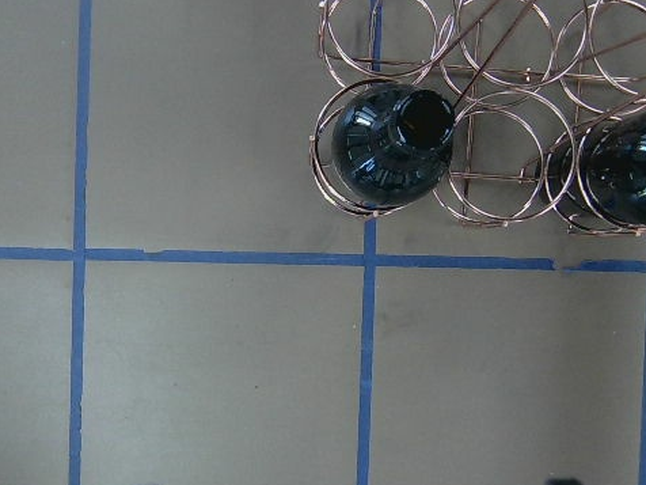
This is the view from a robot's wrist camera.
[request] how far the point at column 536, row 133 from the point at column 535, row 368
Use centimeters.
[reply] Roughly 19.7 cm in a straight line.
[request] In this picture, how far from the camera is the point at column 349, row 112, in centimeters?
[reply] 36.3 cm from the camera.
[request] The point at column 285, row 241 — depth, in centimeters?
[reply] About 52.8 cm.
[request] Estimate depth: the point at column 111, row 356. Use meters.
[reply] I'd say 0.524 m.
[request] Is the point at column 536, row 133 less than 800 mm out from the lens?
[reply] Yes.
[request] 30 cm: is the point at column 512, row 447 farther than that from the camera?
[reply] Yes.
